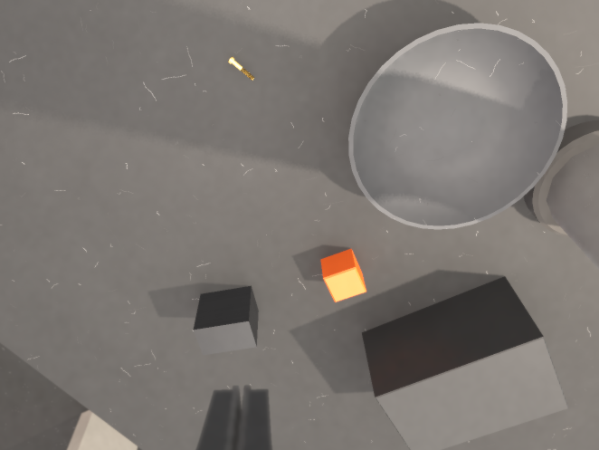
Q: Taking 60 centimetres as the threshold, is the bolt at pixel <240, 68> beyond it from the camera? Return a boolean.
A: false
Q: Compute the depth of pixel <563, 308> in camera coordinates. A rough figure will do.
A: about 45 centimetres
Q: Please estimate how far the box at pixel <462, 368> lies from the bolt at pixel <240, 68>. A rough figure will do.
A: about 28 centimetres
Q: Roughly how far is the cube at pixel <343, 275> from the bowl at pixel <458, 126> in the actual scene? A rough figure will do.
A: about 14 centimetres
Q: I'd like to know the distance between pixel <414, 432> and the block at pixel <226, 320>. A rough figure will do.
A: about 19 centimetres
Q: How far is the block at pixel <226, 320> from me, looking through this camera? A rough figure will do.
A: about 39 centimetres
